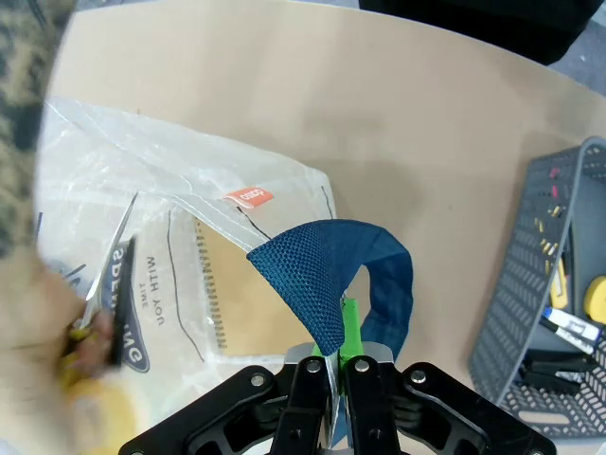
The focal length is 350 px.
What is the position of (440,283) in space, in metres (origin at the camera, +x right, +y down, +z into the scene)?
(0.166, 0.053, 0.375)

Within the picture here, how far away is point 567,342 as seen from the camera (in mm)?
326

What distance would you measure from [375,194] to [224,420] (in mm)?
337

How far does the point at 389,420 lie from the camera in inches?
2.97

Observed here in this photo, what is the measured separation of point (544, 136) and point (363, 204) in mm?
242

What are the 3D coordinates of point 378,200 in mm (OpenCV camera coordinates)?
(92, -43, 386)

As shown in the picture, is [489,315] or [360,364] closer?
[360,364]

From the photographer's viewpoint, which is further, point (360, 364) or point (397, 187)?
point (397, 187)

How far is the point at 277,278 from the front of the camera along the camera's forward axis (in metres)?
0.115

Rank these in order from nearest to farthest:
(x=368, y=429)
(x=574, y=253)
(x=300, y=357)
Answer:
(x=368, y=429)
(x=300, y=357)
(x=574, y=253)

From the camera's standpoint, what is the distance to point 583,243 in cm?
31.8

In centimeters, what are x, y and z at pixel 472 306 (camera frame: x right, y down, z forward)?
(20.7, 8.1, 36.7)

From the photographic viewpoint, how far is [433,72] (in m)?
0.352

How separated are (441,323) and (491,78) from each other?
0.983 ft

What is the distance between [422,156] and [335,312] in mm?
303

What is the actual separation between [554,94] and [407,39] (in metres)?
0.197

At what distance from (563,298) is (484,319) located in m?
0.111

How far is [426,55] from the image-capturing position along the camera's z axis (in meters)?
0.352

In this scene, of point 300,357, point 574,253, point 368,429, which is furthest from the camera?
point 574,253

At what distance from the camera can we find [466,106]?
0.347m

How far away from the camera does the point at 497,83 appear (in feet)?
1.090

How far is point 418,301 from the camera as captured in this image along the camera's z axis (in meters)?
0.383
